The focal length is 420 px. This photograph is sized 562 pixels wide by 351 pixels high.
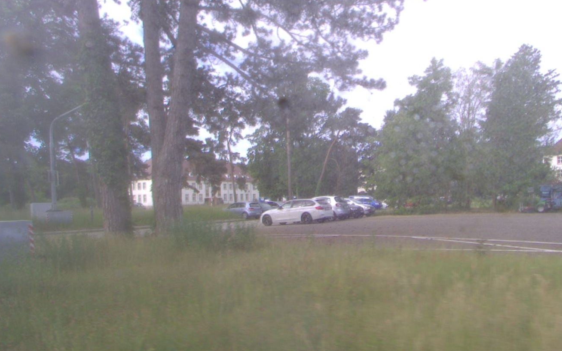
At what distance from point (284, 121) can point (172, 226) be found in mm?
8171

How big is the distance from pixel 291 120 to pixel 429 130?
16.3 meters

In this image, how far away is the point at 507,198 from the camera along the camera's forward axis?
2584 cm

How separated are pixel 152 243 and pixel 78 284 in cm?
338

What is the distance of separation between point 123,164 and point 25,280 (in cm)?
650

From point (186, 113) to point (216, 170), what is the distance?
1193 inches

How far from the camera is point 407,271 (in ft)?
18.6

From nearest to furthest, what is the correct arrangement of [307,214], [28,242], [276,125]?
[28,242] < [276,125] < [307,214]

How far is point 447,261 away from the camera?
5941mm

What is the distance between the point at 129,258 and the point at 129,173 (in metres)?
4.01

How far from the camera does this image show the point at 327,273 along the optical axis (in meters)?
5.67

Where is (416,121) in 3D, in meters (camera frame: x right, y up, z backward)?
(9.58, 3.68, -29.27)

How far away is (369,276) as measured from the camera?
18.1 ft

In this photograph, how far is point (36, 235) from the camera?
27.0 ft

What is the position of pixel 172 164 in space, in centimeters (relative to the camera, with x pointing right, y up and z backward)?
(-296, 26, -1217)

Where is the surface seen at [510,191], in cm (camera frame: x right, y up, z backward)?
(1464, -92, -2546)

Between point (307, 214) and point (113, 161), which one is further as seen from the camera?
point (307, 214)

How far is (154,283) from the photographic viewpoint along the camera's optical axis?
630 centimetres

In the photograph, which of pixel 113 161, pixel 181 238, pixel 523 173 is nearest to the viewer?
pixel 181 238

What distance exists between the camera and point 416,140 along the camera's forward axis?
3027cm

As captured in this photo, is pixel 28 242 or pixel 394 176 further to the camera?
pixel 394 176

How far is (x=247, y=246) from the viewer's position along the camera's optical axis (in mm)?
9308
